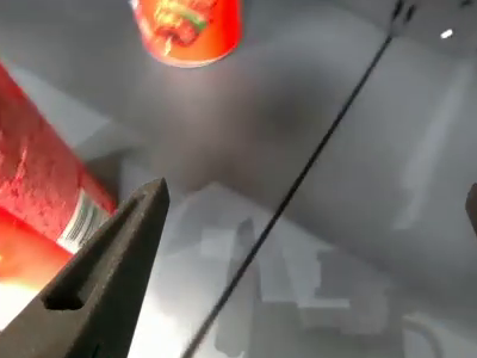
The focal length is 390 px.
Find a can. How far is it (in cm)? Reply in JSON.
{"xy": [187, 19], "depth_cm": 23.7}
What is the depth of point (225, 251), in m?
0.220
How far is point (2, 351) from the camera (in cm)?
6.5
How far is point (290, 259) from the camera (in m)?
0.220
